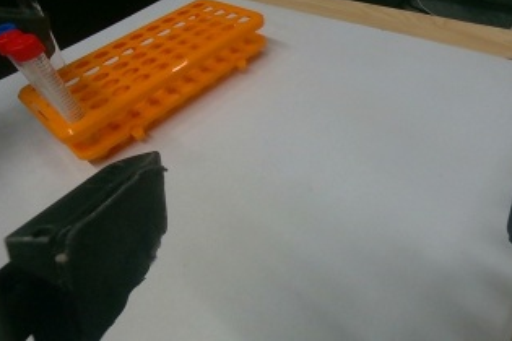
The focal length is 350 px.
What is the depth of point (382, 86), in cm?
35.5
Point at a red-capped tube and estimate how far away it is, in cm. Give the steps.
Location: (36, 73)
Edges: (32, 87), (54, 69)
Span in pixels = √((54 - 32)² + (87 - 69)²) = 28 px
True span ≈ 2.3 cm
Depth = focal length · true span / span in pixels = 350 · 2.3 / 28 = 28.7 cm
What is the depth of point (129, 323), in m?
0.22
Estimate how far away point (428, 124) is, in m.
0.31
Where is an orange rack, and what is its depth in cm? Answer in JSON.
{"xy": [151, 65], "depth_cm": 35.3}
